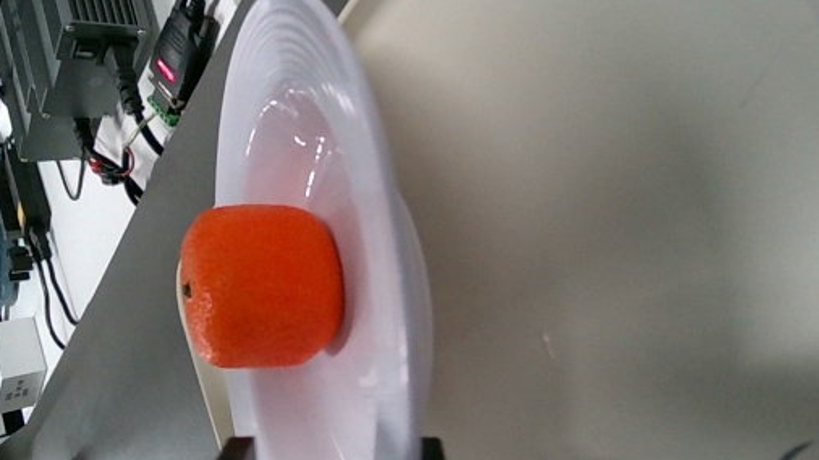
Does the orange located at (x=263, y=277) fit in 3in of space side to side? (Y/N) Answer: Y
